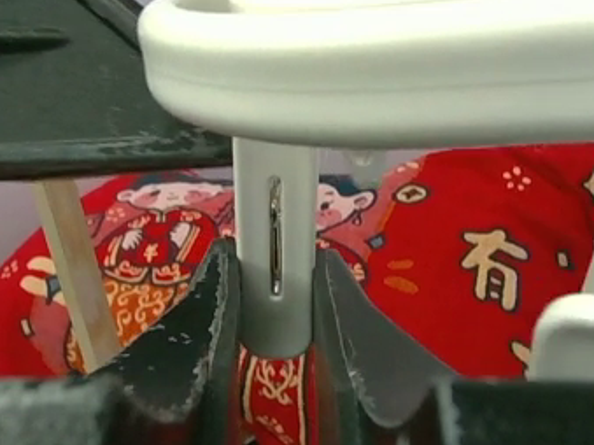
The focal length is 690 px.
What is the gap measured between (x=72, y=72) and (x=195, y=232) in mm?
554

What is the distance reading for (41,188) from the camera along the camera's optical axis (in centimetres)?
38.6

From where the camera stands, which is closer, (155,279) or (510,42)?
(510,42)

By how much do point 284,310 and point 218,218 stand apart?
1.822 ft

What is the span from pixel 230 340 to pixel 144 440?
0.052m

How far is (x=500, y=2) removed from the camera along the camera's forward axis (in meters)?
0.078

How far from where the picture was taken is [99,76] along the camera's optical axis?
121 mm

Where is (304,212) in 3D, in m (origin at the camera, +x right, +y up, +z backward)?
(0.001, 0.002, -0.122)

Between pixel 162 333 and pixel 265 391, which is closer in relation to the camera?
pixel 162 333

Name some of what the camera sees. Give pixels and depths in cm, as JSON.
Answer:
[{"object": "dangling clip peg", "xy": [275, 200], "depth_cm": 12.1}]

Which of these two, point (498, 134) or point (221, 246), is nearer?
point (498, 134)

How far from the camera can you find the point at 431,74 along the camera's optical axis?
0.079m

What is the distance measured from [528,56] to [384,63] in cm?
1.6

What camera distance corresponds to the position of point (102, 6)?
119mm

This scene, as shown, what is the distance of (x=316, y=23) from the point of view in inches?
3.20

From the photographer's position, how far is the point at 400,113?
0.268 ft

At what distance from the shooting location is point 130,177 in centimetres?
82.9

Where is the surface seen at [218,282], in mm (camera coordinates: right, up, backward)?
(-13, -10, -117)
